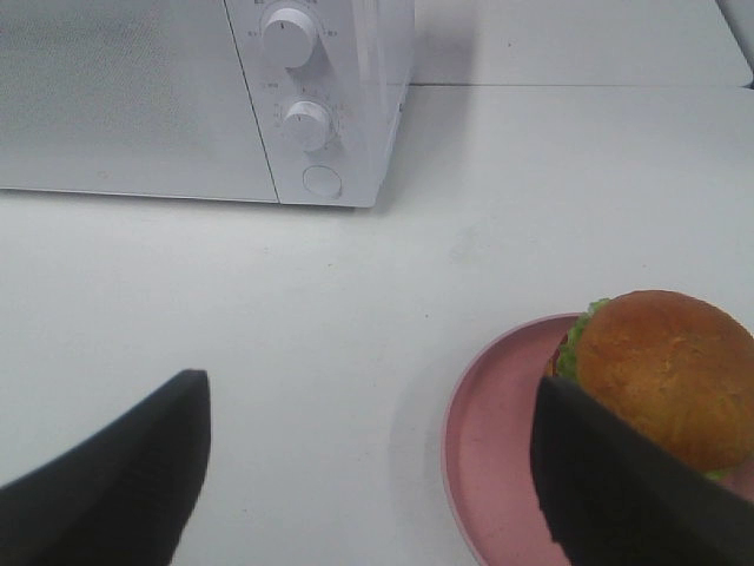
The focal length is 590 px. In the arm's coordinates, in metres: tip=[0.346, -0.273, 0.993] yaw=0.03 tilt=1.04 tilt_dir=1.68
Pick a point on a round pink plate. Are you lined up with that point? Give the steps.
Round pink plate: at (495, 438)
Where the gripper would land, going straight down: below the picture
Error right in the picture ≈ 0.050 m
Error up in the picture ≈ 0.099 m
Picture right, in the arm's axes = (cos(yaw), sin(yaw)) = (cos(0.03), sin(0.03)) = (1.000, 0.030)
Picture up, in the arm's axes = (-sin(yaw), cos(yaw)) = (-0.030, 1.000)
Move = error right × picture right + error up × picture up = 0.050 × (1.000, 0.030) + 0.099 × (-0.030, 1.000) = (0.047, 0.101) m
Goal = tip + move = (0.346, -0.273) + (0.047, 0.101) = (0.393, -0.172) m
Length of the move = √(0.047² + 0.101²) = 0.111 m
Lined up (within 0.02 m)? 0.111 ≥ 0.02, so no
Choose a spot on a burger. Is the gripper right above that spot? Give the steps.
Burger: at (666, 372)
Where the gripper would land, going straight down: below the picture
Error right in the picture ≈ 0.130 m
Error up in the picture ≈ 0.092 m
Picture right, in the arm's axes = (cos(yaw), sin(yaw)) = (cos(0.03), sin(0.03)) = (1.000, 0.030)
Picture up, in the arm's axes = (-sin(yaw), cos(yaw)) = (-0.030, 1.000)
Move = error right × picture right + error up × picture up = 0.130 × (1.000, 0.030) + 0.092 × (-0.030, 1.000) = (0.127, 0.096) m
Goal = tip + move = (0.346, -0.273) + (0.127, 0.096) = (0.473, -0.177) m
Length of the move = √(0.127² + 0.096²) = 0.159 m
Lined up (within 0.02 m)? 0.159 ≥ 0.02, so no
